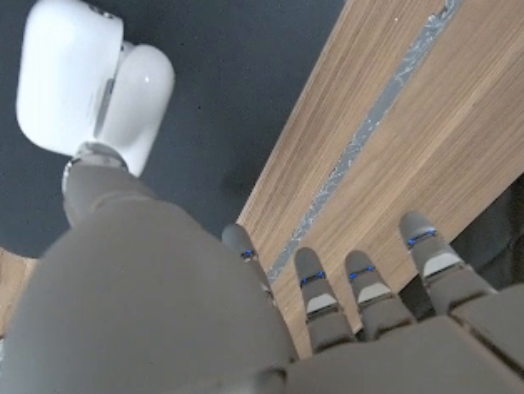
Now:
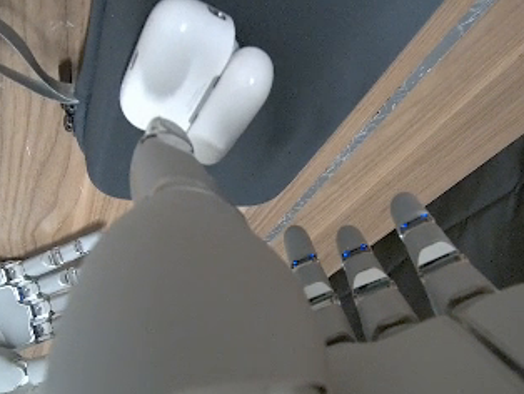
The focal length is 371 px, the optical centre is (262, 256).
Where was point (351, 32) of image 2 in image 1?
[237, 60]
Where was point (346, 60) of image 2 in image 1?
[243, 93]
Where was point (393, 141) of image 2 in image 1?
[360, 200]
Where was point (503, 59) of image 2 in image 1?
[457, 109]
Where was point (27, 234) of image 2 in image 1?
out of view
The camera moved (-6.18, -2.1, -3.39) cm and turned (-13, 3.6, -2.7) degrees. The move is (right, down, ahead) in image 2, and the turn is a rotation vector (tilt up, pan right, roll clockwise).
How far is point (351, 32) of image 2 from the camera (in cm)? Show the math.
Match in image 1: (237, 60)
Lens distortion: small, but non-square pixels can throw off triangulation
Depth ≈ 18.6 cm
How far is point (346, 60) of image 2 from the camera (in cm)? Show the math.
Match in image 1: (243, 93)
Lens distortion: small, but non-square pixels can throw off triangulation
Depth ≈ 20.1 cm
